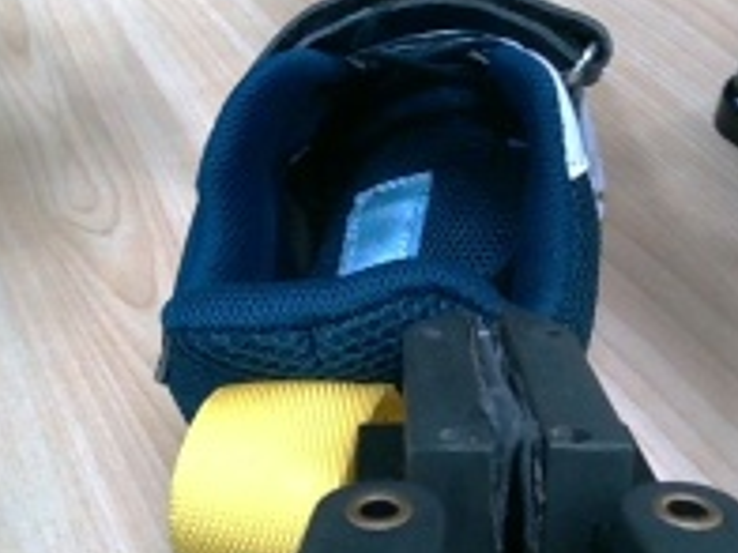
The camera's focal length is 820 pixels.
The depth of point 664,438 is 7.6 in.
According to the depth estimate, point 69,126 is 12.0 in from the camera.
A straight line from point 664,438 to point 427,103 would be 3.9 in long.
